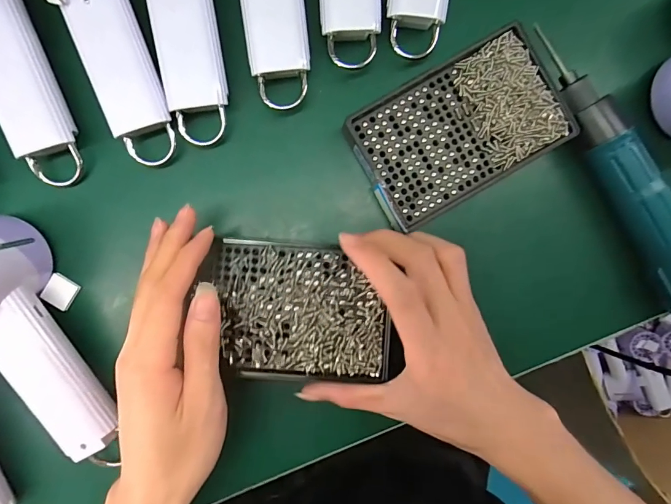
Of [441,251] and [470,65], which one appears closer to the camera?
[441,251]

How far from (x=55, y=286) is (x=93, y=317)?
3.4 cm

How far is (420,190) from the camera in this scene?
0.274 meters

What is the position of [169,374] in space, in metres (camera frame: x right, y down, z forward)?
(-0.090, 0.067, 0.212)

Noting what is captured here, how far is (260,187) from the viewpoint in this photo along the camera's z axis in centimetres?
29.8

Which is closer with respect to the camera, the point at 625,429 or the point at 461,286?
the point at 461,286

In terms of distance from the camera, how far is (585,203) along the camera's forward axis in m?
0.291

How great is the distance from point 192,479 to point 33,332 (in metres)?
0.138

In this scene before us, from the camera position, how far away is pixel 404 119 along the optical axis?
0.273m

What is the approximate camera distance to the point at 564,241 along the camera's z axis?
306 millimetres

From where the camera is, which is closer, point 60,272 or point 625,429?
point 60,272

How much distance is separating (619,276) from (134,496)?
34.7 cm

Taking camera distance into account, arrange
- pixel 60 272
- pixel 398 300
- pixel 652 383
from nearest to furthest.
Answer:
pixel 398 300 → pixel 60 272 → pixel 652 383

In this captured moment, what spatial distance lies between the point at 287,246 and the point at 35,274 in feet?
0.561

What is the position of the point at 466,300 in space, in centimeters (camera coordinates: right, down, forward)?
(7.8, 2.9, 23.2)

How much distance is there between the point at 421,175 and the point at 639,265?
0.168 metres

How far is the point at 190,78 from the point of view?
260 mm

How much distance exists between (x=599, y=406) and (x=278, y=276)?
65.0cm

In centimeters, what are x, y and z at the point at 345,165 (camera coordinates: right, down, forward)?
(0.8, -6.6, 29.4)

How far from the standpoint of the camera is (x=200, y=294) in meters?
0.224

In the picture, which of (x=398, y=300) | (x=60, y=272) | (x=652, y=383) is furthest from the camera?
(x=652, y=383)

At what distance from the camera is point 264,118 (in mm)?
286

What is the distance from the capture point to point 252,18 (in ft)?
0.846
